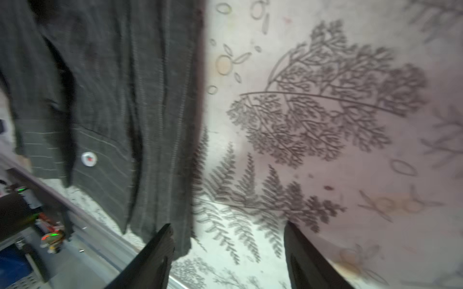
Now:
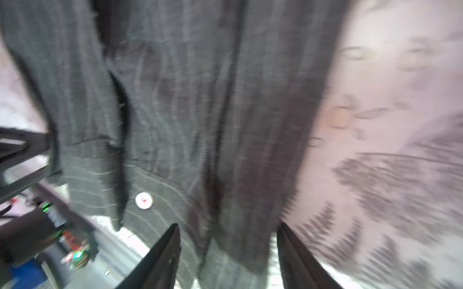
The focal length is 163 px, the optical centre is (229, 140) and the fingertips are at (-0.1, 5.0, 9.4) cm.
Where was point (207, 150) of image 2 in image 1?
[126, 101]
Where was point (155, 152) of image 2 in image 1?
[95, 113]
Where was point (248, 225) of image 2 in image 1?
[159, 164]
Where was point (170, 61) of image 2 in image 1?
[90, 25]
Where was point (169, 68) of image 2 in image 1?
[92, 32]
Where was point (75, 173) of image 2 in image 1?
[30, 137]
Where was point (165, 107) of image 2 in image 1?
[92, 67]
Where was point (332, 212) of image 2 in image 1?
[233, 151]
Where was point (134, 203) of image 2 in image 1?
[81, 162]
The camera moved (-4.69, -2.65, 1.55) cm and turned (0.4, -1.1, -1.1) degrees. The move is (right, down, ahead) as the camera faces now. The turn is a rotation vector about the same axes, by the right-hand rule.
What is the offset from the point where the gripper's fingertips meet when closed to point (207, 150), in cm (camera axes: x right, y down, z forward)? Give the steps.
Match in image 1: (126, 101)
Lens distortion: small
With the camera's turn undone = (126, 101) rotated by (-0.4, 1.1, 1.1) degrees = (131, 101)
Parallax in x = 131 - 207 = -76 px
Pixels from centre = 131 - 229 = -98 px
Depth = (focal length * move right - pixels from centre * move ahead) / parallax = (163 * (-4.69) - (-98) * 1.55) / (-76) = (-764.47 - (-151.9)) / (-76) = -612.57 / (-76) = 8.1 cm
Right of the camera = (x - centre x) * depth / focal length = (207 - 229) * 8.1 / 163 = -1.1 cm
Down from the camera = (y - centre y) * depth / focal length = (150 - 140) * 8.1 / 163 = 0.5 cm
From the fingertips = (right, down, depth) - fingertips = (-1.1, 0.5, 8.1) - (-0.1, 5.0, 9.4) = (-1.0, -4.5, -1.3) cm
Between the fingers? no
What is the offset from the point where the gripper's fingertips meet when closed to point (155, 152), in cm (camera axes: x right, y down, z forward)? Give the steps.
Match in image 1: (95, 113)
Lens distortion: small
With the camera's turn undone = (95, 113) rotated by (-0.4, 1.1, 1.1) degrees = (101, 112)
Parallax in x = 101 - 155 = -54 px
Pixels from centre = 101 - 229 = -128 px
Depth = (focal length * move right - pixels from centre * move ahead) / parallax = (163 * (-4.69) - (-128) * 1.55) / (-54) = (-764.47 - (-198.4)) / (-54) = -566.07 / (-54) = 10.5 cm
Right of the camera = (x - centre x) * depth / focal length = (155 - 229) * 10.5 / 163 = -4.8 cm
Down from the camera = (y - centre y) * depth / focal length = (152 - 140) * 10.5 / 163 = 0.8 cm
From the fingertips = (right, down, depth) - fingertips = (-4.8, 0.8, 10.5) - (-0.1, 5.0, 9.4) = (-4.7, -4.2, 1.1) cm
Between the fingers? no
